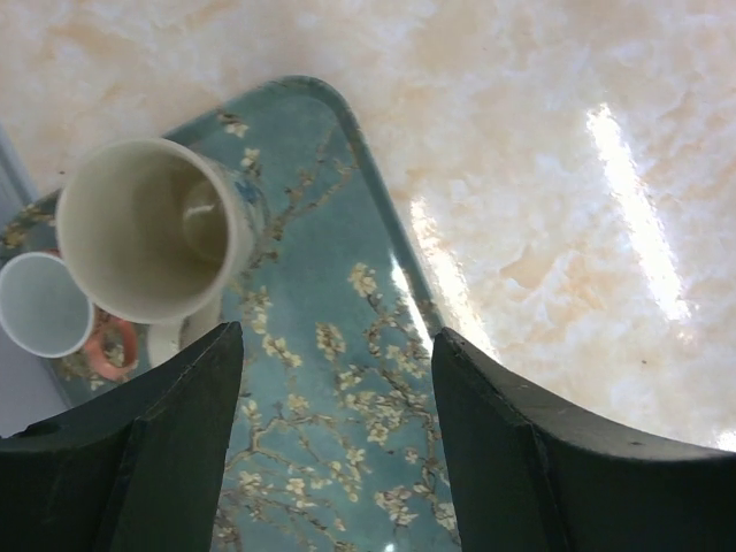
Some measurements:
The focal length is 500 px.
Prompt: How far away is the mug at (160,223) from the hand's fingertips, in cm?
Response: 23.1 centimetres

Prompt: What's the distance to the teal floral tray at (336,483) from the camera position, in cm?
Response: 41.0 centimetres

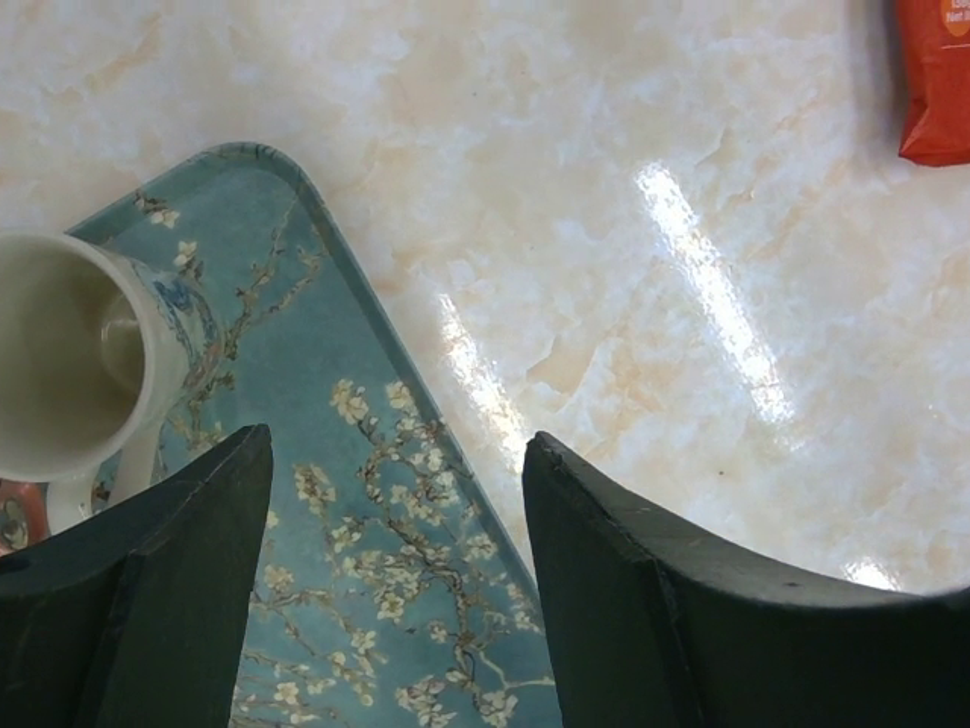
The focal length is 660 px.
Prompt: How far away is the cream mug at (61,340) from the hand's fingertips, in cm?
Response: 24.5 centimetres

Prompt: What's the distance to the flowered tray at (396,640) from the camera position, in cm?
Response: 39.2 centimetres

